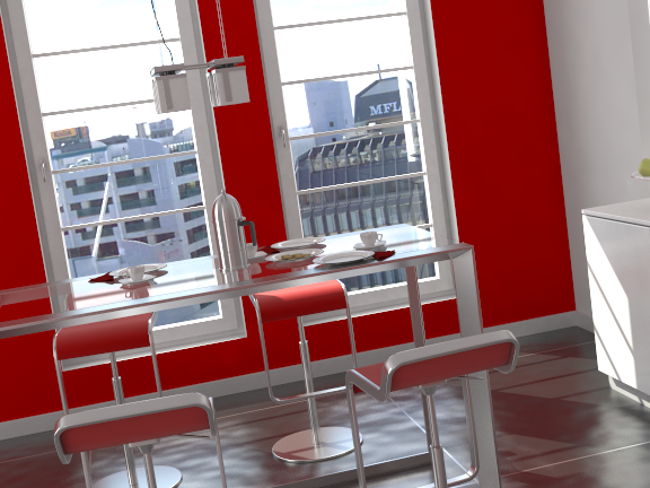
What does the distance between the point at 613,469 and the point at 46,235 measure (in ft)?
10.4

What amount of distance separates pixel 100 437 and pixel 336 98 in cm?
341

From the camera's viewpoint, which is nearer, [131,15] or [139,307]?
[139,307]

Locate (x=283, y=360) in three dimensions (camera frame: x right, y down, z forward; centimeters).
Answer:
(-23, 66, 567)

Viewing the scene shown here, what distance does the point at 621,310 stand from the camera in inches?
175

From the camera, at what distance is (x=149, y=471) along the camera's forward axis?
2.82 m

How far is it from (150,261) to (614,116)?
8.60ft

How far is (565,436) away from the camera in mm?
4258

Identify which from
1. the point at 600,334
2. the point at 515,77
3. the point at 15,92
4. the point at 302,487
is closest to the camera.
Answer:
the point at 302,487

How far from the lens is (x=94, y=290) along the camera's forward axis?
11.5 ft

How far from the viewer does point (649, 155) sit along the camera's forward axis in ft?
16.3

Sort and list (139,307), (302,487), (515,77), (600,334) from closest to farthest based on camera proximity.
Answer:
(139,307) → (302,487) → (600,334) → (515,77)

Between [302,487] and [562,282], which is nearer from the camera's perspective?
[302,487]

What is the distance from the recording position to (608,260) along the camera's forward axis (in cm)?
449

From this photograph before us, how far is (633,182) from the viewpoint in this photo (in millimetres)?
5093

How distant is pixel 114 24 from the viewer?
17.7 ft

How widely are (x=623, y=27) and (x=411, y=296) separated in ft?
6.32

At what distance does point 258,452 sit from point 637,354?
1.76 metres

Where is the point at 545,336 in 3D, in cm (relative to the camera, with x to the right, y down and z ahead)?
(130, 54, 588)

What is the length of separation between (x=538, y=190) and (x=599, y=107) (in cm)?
74

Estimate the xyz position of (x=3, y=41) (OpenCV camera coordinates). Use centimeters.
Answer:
(-164, -104, 516)

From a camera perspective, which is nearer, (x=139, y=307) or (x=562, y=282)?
(x=139, y=307)

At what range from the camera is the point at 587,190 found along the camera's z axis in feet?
18.4
